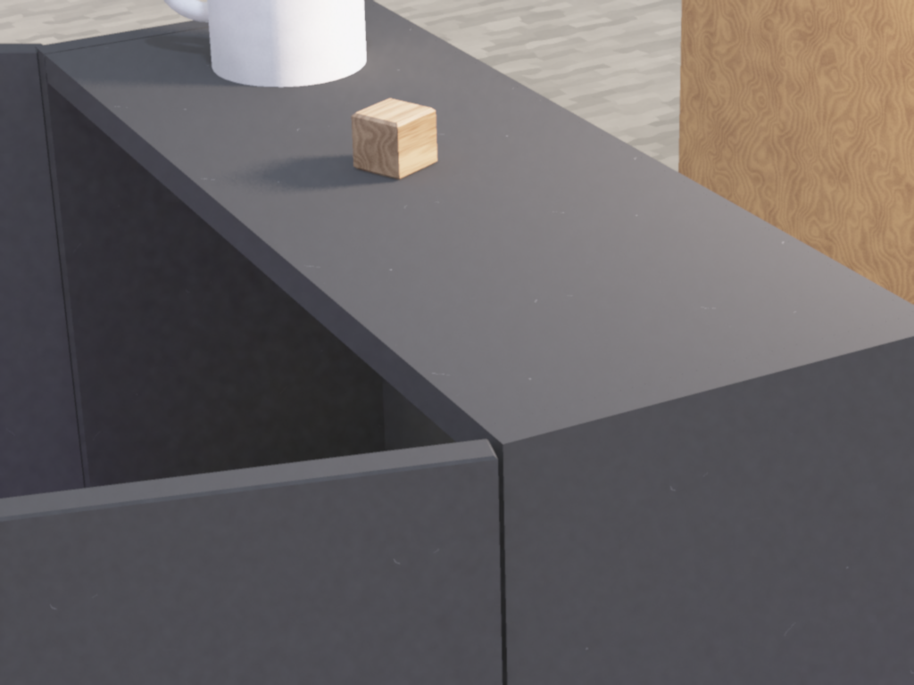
Distance of the block located at x=394, y=138 from the lens?
Roughly 93.3 cm.
Determine whether the spot at x=597, y=382 is located at a distance greater than 110 cm from the camera.
No.
Which sits in front relative to the camera, the spot at x=69, y=407 or the spot at x=879, y=513?
The spot at x=879, y=513, by the look of it.
Compute the depth of the spot at x=766, y=119 in camera coordinates.
I'd estimate 164.0 cm.
